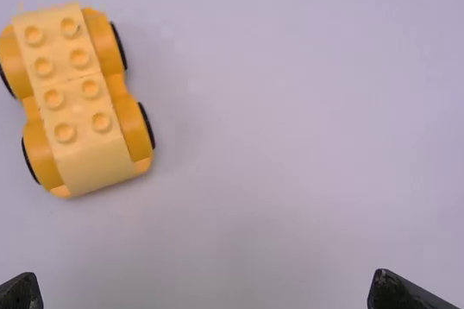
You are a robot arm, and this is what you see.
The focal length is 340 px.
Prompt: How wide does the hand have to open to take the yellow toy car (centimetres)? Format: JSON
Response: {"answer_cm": 5.0}

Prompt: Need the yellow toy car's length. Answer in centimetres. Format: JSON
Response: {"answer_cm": 8.8}

